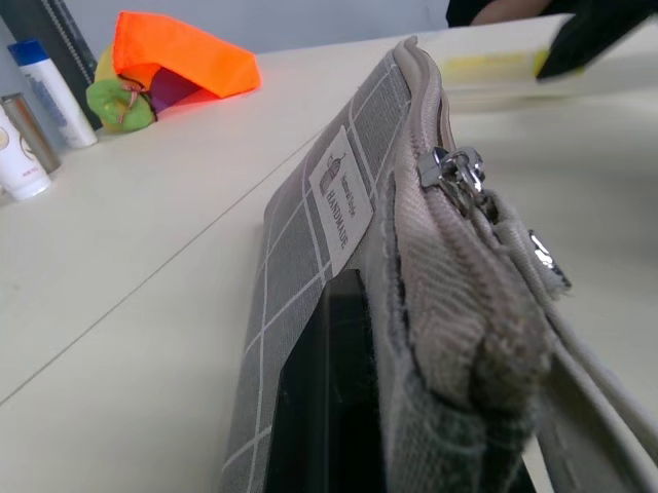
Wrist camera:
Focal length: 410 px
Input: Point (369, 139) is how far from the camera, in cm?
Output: 12.9 centimeters
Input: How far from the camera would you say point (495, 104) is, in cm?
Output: 32.8 centimeters
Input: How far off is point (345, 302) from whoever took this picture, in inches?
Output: 2.9 inches
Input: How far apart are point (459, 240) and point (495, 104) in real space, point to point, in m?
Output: 0.311 meters
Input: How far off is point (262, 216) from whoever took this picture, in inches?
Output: 10.6 inches
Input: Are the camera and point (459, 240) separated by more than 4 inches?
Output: No
